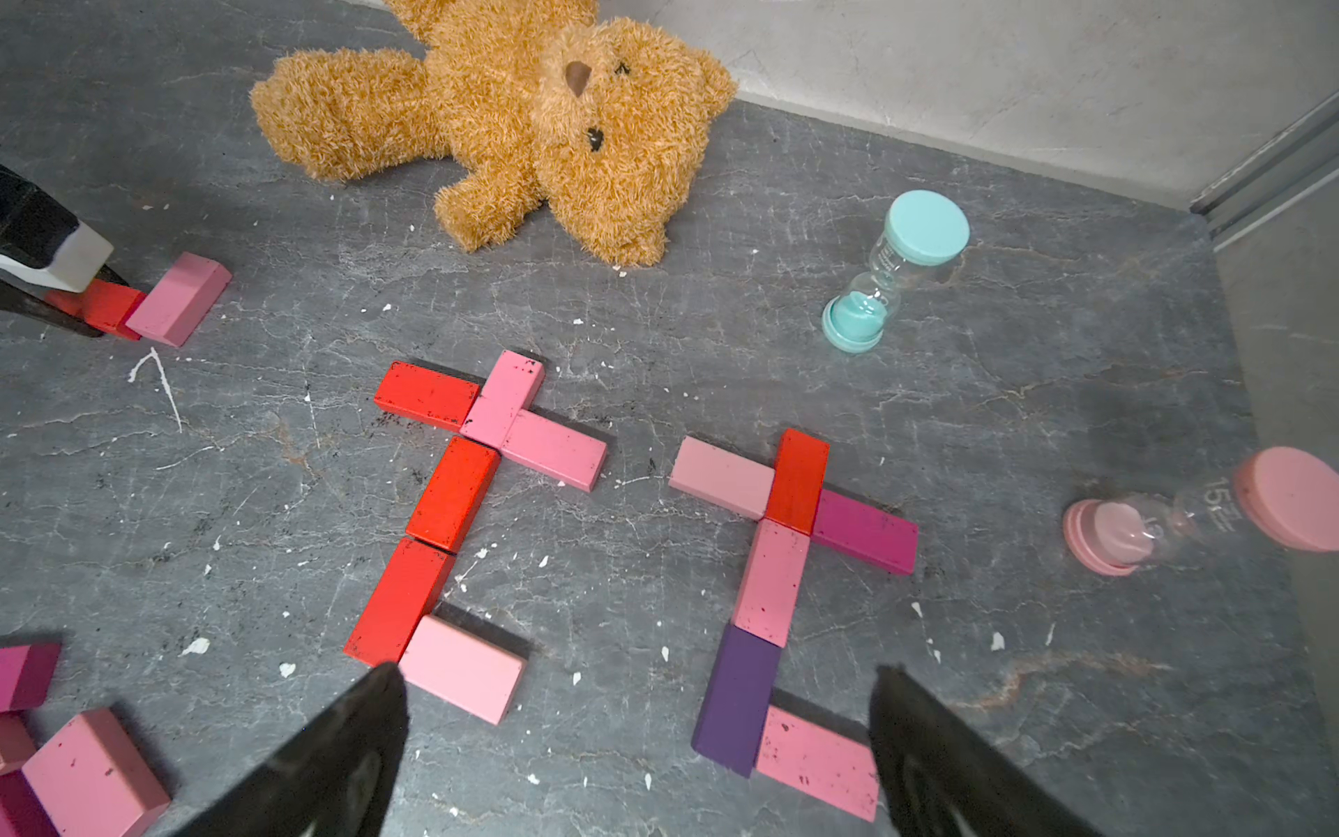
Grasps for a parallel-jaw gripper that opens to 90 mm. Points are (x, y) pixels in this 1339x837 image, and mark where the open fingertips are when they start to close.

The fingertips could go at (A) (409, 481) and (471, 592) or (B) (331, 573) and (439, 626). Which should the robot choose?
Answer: A

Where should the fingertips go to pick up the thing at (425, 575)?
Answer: [[414, 490], [497, 511]]

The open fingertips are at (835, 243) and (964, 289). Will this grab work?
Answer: Yes

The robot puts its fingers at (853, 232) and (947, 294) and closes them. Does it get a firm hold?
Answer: Yes

